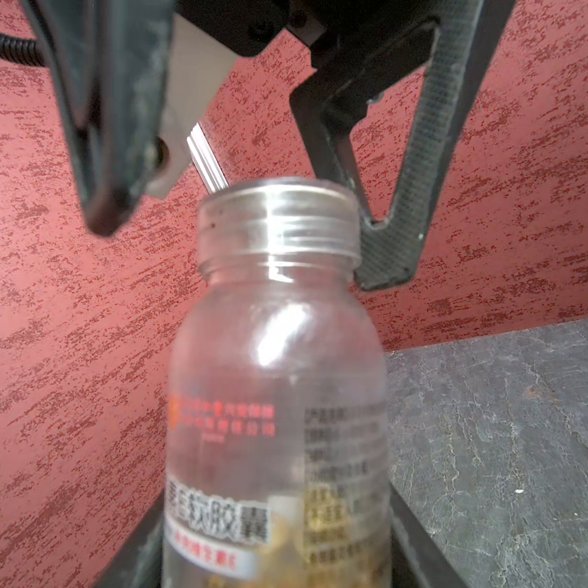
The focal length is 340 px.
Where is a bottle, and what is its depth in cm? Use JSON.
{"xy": [277, 516], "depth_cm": 5.7}
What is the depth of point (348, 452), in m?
0.06
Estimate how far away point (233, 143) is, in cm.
71.1
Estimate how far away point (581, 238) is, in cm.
47.2
